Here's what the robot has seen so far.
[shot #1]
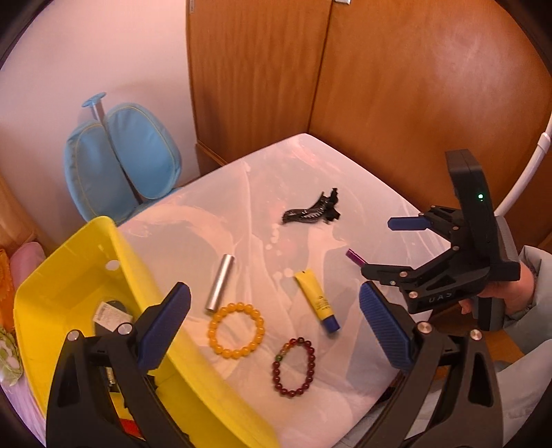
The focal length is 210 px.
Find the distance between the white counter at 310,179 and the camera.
42.6 cm
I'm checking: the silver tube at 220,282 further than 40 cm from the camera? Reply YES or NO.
NO
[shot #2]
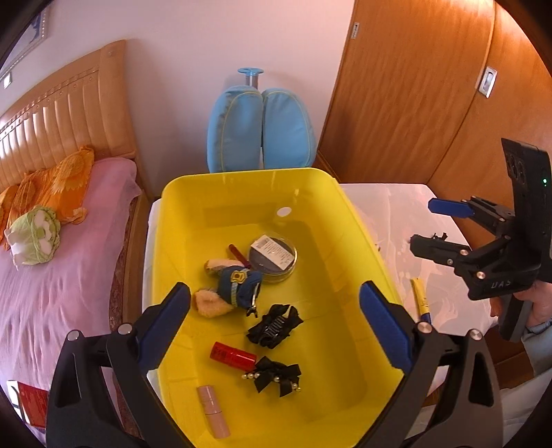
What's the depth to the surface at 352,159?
96.2 cm
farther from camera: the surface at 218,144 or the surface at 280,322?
the surface at 218,144
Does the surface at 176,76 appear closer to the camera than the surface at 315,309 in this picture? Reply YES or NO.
NO
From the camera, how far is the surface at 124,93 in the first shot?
62.0 cm
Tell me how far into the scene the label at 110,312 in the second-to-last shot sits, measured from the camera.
20.7 cm
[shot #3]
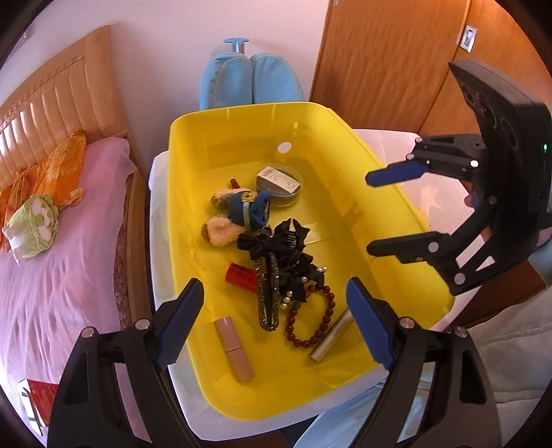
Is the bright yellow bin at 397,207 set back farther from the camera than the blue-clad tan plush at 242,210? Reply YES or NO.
NO
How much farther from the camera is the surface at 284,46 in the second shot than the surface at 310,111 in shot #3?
42.4 cm
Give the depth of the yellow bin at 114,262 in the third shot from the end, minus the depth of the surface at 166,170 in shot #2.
-86.3 cm
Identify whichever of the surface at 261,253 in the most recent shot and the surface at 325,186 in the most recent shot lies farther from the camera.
the surface at 325,186 in the most recent shot
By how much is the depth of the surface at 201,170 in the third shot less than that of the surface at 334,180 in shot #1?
10.2 cm
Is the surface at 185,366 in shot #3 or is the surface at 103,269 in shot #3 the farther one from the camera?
the surface at 103,269 in shot #3
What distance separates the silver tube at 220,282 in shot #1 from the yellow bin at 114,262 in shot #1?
16.8 cm
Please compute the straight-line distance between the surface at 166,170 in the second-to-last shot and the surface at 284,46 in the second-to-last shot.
93.9 cm
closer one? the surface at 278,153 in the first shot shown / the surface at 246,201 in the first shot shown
the surface at 246,201 in the first shot shown
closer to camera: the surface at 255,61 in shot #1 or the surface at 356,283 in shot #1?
the surface at 356,283 in shot #1
